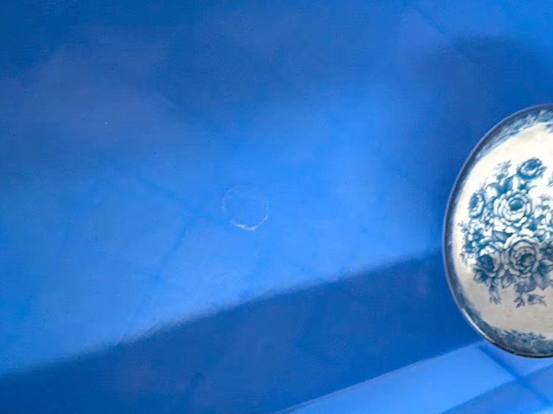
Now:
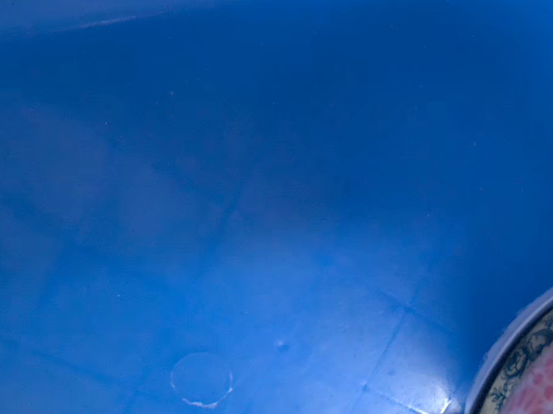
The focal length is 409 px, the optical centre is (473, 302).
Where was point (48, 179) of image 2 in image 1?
[144, 36]
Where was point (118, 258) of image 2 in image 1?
[190, 102]
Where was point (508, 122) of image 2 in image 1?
[469, 37]
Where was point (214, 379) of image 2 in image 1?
[256, 206]
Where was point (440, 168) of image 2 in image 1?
[423, 64]
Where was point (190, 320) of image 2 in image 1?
[240, 157]
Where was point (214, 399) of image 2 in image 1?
[254, 223]
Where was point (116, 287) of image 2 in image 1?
[187, 125]
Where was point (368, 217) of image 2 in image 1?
[372, 94]
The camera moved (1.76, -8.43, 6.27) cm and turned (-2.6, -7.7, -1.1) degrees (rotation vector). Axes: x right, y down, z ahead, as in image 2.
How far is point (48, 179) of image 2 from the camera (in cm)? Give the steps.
Same point in image 1: (144, 36)
Lens distortion: small, but non-square pixels can throw off triangulation
Depth by eye ≈ 13.0 cm
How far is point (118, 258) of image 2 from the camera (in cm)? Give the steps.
Same point in image 1: (190, 102)
Lens distortion: small, but non-square pixels can throw off triangulation
Depth by eye ≈ 13.9 cm
